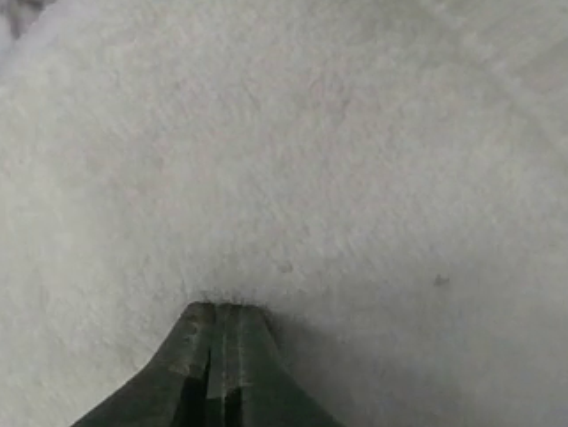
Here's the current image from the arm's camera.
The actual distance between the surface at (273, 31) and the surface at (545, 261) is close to 2.4 inches.
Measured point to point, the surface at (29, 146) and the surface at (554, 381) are 4.3 inches apart.
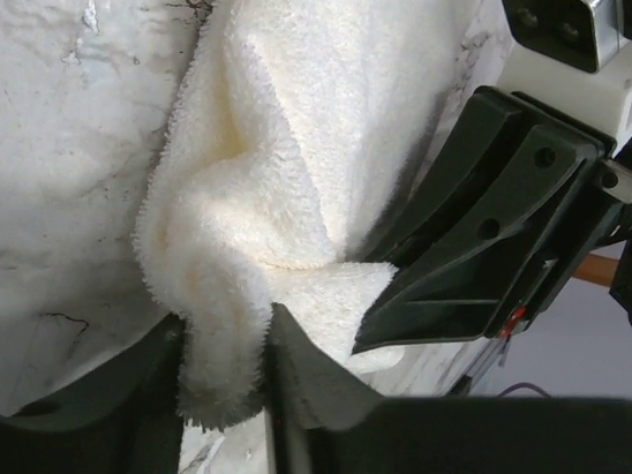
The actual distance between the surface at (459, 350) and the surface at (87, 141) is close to 20.6 inches.
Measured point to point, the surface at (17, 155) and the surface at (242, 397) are 3.0 inches apart.
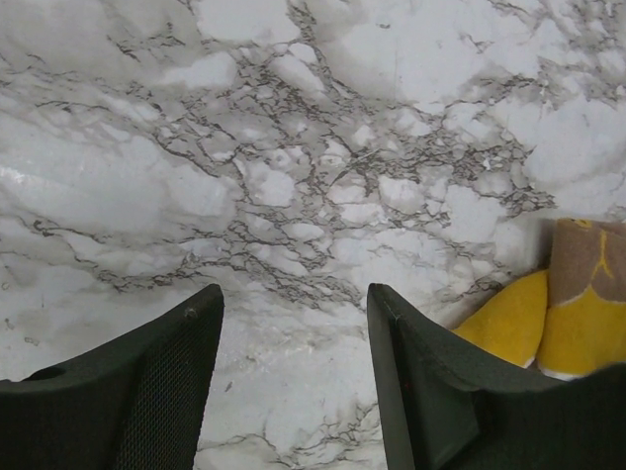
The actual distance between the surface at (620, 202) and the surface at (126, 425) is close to 18.6 inches.
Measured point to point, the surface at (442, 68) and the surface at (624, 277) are 8.7 inches apart.
